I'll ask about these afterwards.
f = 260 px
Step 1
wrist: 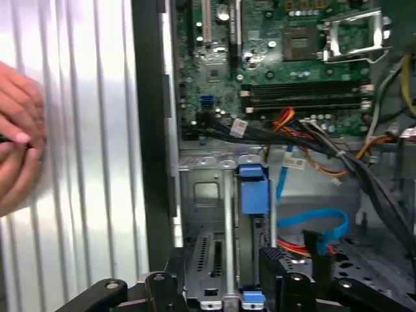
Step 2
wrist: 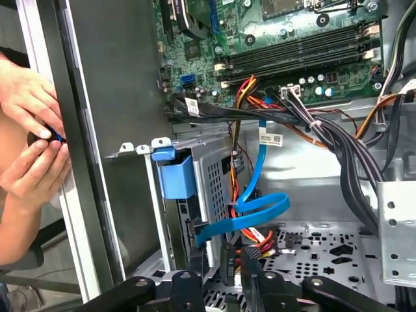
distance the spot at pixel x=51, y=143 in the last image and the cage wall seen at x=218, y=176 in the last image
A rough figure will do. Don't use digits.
thirty-two centimetres
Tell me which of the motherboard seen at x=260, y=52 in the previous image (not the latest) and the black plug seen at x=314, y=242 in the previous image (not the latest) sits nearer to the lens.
the black plug
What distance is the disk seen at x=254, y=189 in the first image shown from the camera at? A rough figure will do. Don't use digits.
twenty-one centimetres
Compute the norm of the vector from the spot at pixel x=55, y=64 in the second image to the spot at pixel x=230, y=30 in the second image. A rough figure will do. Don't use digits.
nineteen centimetres
